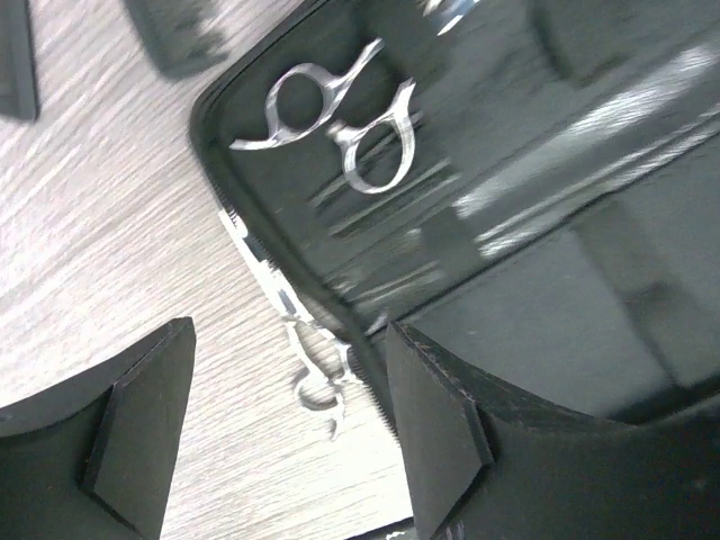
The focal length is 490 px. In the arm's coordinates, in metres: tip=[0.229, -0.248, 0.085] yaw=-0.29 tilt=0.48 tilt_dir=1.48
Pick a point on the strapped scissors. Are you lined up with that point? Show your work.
Strapped scissors: pixel (348, 136)
Going straight down, the gripper lands at: (304, 255)
Gap right in the picture ≈ 0.016 m
Gap up in the picture ≈ 0.051 m
Picture right, in the arm's axes = (cos(yaw), sin(yaw)) = (cos(-0.29), sin(-0.29)) = (0.958, -0.286)
Picture up, in the arm's axes = (-sin(yaw), cos(yaw)) = (0.286, 0.958)
Move = gap right · picture right + gap up · picture up = 0.016 · (0.958, -0.286) + 0.051 · (0.286, 0.958) = (0.030, 0.044) m
New position = tip + move = (0.229, -0.248) + (0.030, 0.044) = (0.259, -0.204) m
Distance to move = √(0.030² + 0.044²) = 0.053 m
Lined up (within 0.02 m)? 0.053 ≥ 0.02, so no
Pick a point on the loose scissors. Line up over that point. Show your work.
Loose scissors: pixel (315, 377)
Going straight down, the gripper lands at: (304, 255)
Gap right in the picture ≈ 0.006 m
Gap up in the picture ≈ -0.069 m
Picture right, in the arm's axes = (cos(yaw), sin(yaw)) = (cos(-0.29), sin(-0.29)) = (0.958, -0.286)
Picture up, in the arm's axes = (-sin(yaw), cos(yaw)) = (0.286, 0.958)
Move = gap right · picture right + gap up · picture up = 0.006 · (0.958, -0.286) + (-0.069) · (0.286, 0.958) = (-0.014, -0.068) m
New position = tip + move = (0.229, -0.248) + (-0.014, -0.068) = (0.215, -0.316) m
Distance to move = √((-0.014)² + (-0.068)²) = 0.069 m
Lined up before the move (within 0.02 m)? 0.069 ≥ 0.02, so no
